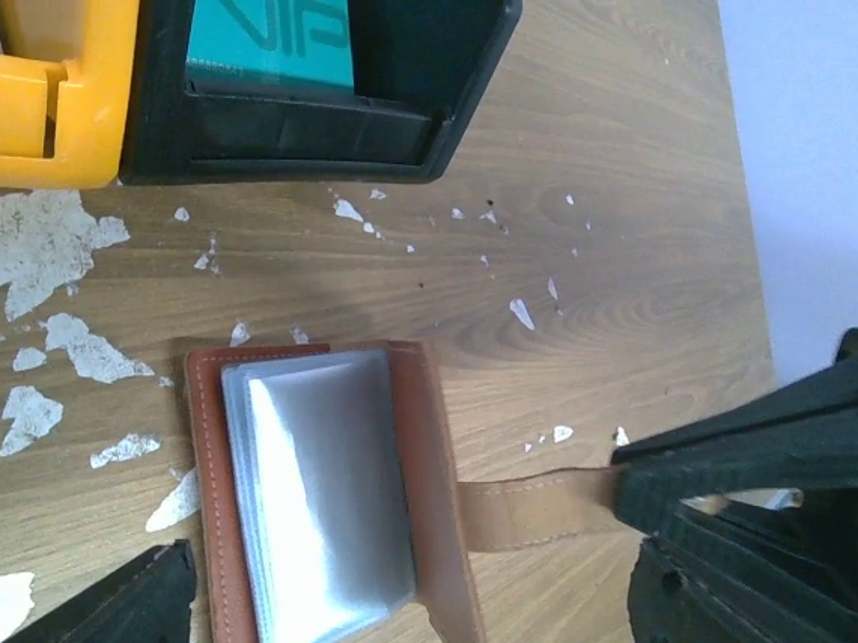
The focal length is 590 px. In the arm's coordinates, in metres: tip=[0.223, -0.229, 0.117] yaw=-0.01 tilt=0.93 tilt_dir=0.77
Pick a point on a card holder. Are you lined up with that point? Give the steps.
Card holder: at (446, 505)
Going straight down, the gripper lands at: (156, 528)
Error right in the image ≈ 0.063 m
Error up in the image ≈ 0.006 m
Image right, in the arm's axes = (cos(yaw), sin(yaw)) = (cos(-0.01), sin(-0.01)) = (1.000, -0.010)
Image up, in the arm's axes = (-sin(yaw), cos(yaw)) = (0.010, 1.000)
Move = error right × image right + error up × image up = 0.063 × (1.000, -0.010) + 0.006 × (0.010, 1.000) = (0.063, 0.005) m
Target = tip + move = (0.223, -0.229) + (0.063, 0.005) = (0.286, -0.224) m
Distance to move = √(0.063² + 0.005²) = 0.063 m
Lined up (within 0.02 m)? 0.063 ≥ 0.02, so no
